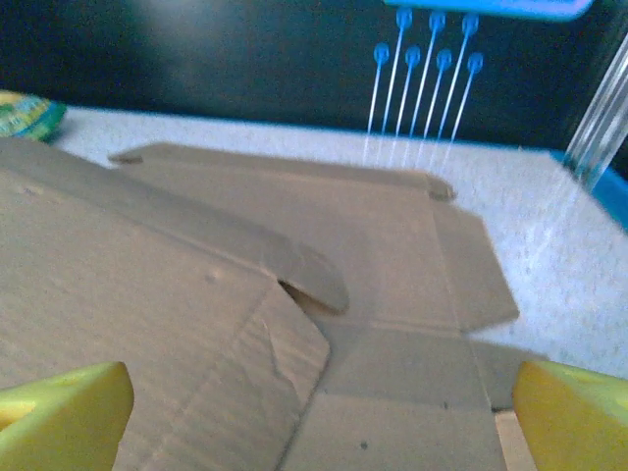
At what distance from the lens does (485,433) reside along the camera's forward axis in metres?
0.188

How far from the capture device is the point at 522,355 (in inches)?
8.87

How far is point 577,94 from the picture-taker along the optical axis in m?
0.457

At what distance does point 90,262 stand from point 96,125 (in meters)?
0.277

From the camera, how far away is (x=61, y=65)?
469mm

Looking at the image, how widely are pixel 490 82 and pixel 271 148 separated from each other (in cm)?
27.4

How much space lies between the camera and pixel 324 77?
463 mm

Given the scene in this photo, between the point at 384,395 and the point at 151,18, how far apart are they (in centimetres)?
46.4

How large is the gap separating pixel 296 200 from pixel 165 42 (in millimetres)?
275

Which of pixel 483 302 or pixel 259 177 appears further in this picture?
pixel 259 177

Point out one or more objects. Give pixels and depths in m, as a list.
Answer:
- cardboard panels (196,294): 0.221 m

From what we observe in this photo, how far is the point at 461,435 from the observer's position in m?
0.187

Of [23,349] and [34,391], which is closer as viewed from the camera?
[34,391]

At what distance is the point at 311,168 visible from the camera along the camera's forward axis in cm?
39.0

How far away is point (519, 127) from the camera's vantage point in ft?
1.595

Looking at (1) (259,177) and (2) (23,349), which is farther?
(1) (259,177)

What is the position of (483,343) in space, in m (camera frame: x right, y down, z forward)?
(0.102, 0.063, 0.232)

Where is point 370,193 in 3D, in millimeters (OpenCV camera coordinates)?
(51, -43, 361)
